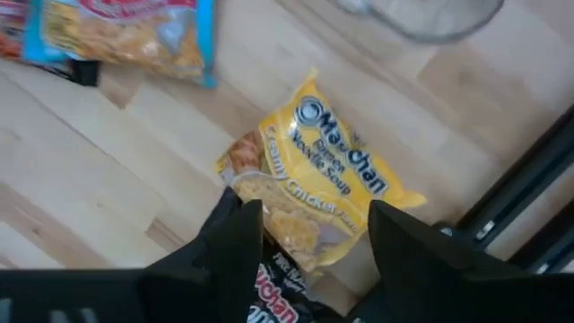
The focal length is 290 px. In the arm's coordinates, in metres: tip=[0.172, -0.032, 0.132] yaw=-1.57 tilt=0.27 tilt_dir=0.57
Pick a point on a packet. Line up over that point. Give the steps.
Packet: pixel (301, 164)
Where the gripper would land: (328, 173)
Gap right in the image ≈ -0.019 m
Gap up in the image ≈ 0.005 m
Image right, in the arm's axes = (cos(yaw), sin(yaw)) = (cos(-1.57), sin(-1.57)) = (0.001, -1.000)
Image up, in the arm's axes = (-sin(yaw), cos(yaw)) = (1.000, 0.001)
Move = gap right * image right + gap up * image up = -0.019 * (0.001, -1.000) + 0.005 * (1.000, 0.001) = (0.005, 0.019) m
Goal = tip + move = (0.172, -0.032) + (0.005, 0.019) = (0.177, -0.013) m
Distance to move = sqrt(0.005^2 + 0.019^2) = 0.01965 m
Already lined up (within 0.02 m)? 0.01965 < 0.02, so yes
